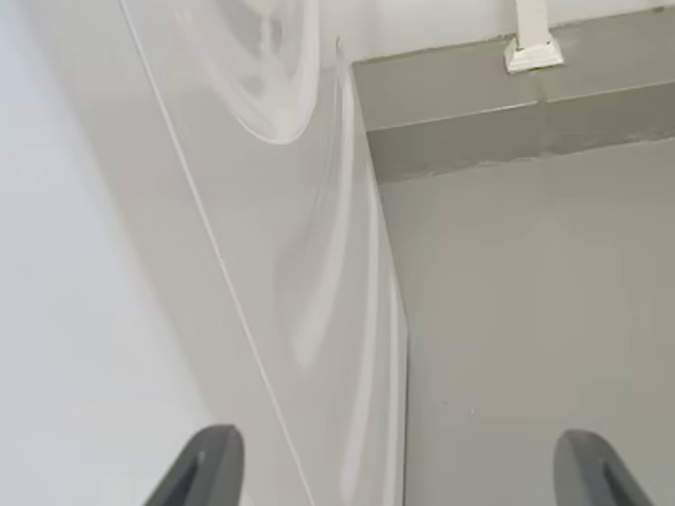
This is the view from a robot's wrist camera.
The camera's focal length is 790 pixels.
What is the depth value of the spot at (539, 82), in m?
~0.964 m.

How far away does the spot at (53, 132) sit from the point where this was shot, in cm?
~18.4 cm.

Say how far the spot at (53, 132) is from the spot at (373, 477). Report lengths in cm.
~34.1 cm.

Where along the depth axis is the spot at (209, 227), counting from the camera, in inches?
~10.1 in.

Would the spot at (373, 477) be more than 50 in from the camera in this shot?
No.

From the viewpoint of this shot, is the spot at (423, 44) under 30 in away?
No.

